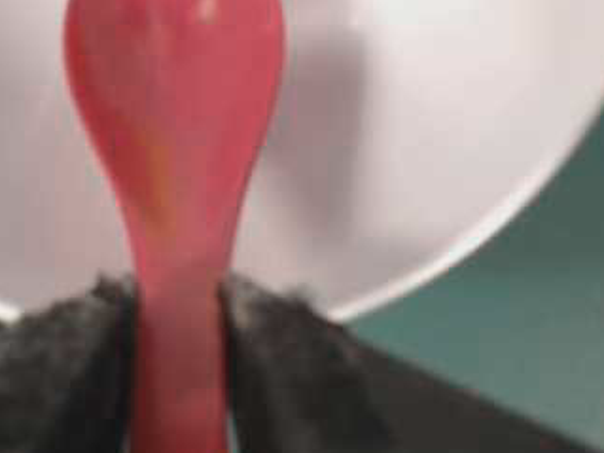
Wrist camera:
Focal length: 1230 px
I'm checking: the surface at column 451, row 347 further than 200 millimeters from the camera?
Yes.
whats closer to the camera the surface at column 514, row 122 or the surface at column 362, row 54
The surface at column 514, row 122.
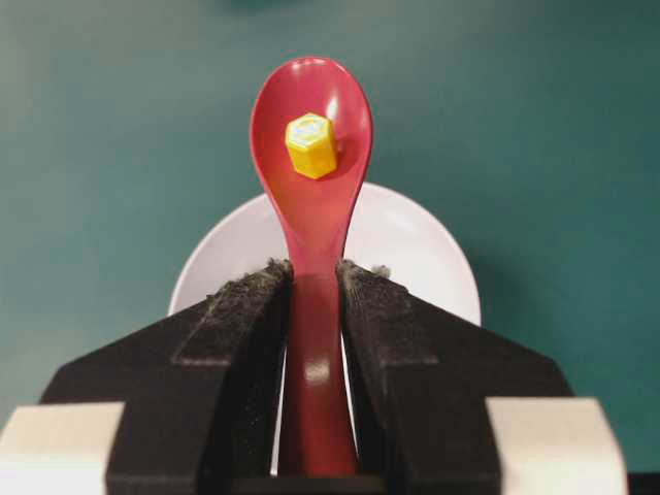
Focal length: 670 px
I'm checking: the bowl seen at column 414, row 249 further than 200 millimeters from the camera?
Yes.
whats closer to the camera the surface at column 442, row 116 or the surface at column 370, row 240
The surface at column 370, row 240.
